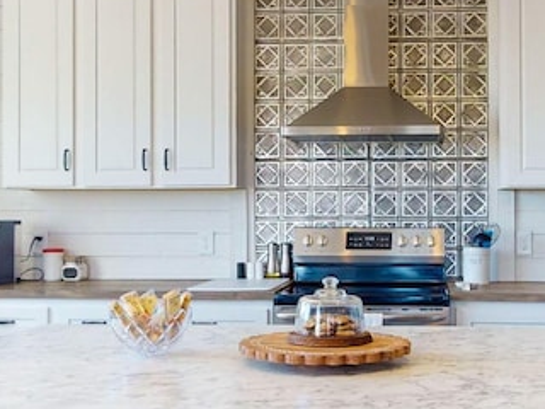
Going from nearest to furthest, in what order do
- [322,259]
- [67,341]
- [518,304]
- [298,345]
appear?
[298,345], [67,341], [518,304], [322,259]

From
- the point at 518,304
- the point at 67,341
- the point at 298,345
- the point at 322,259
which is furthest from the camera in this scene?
the point at 322,259

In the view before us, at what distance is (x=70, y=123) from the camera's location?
3.73 meters

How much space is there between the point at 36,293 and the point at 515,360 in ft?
8.29

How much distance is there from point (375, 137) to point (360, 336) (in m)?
2.07

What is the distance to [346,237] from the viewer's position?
3.59 metres

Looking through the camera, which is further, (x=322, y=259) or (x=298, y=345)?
(x=322, y=259)

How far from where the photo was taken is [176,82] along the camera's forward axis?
143 inches

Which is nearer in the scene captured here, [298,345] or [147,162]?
[298,345]

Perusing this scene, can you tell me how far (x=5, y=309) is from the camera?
353 cm

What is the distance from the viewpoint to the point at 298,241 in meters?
3.63

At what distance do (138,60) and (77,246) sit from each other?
1.12 metres

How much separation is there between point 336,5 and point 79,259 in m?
2.00

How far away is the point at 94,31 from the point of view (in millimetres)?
3708

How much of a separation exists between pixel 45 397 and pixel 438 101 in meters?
2.81

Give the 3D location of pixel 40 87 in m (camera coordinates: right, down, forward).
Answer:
(-1.17, -0.60, 3.76)

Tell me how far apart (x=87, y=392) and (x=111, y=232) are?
2.69m

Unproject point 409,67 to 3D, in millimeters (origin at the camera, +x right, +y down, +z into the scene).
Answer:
(745, -748, 3718)

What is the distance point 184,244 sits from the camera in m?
3.97

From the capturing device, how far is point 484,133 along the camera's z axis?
3.64 metres

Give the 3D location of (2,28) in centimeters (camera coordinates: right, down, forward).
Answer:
(-144, -96, 402)

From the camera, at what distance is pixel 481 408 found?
3.89ft

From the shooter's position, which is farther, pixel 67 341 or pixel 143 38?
pixel 143 38
